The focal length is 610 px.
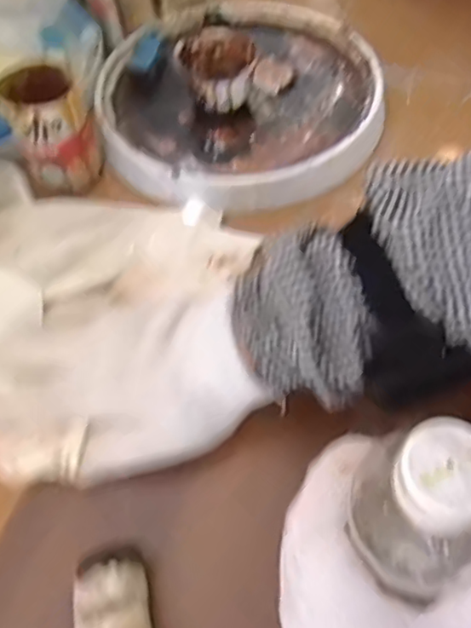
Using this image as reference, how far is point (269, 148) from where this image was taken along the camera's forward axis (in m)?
0.580

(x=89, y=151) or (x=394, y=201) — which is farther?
(x=89, y=151)

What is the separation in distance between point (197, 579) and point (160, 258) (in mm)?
210

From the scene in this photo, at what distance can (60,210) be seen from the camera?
557 mm

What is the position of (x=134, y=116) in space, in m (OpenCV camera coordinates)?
(-0.104, -0.203, 0.618)

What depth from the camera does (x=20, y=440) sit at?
14.08 inches

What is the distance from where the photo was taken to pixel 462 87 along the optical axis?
2.149 feet

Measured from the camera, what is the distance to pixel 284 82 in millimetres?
633

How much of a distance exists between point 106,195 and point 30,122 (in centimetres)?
10.9

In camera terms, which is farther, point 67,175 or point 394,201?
point 67,175

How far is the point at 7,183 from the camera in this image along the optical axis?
1.836 feet

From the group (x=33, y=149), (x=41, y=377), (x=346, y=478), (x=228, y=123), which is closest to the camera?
(x=346, y=478)

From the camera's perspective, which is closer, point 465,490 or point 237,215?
point 465,490

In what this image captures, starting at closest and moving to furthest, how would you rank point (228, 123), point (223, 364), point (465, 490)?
point (465, 490) < point (223, 364) < point (228, 123)

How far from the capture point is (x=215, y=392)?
326 millimetres

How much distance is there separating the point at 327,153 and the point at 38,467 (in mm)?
361

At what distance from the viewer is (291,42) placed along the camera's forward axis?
68.0cm

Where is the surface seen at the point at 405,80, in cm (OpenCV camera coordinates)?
(19.5, -26.7, 67.4)

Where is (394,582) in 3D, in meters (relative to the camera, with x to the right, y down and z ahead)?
(0.061, 0.102, 0.234)

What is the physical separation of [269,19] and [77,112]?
294 mm

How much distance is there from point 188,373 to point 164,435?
36 millimetres

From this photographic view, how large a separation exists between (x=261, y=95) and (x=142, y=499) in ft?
1.451

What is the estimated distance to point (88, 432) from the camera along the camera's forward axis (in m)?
0.348
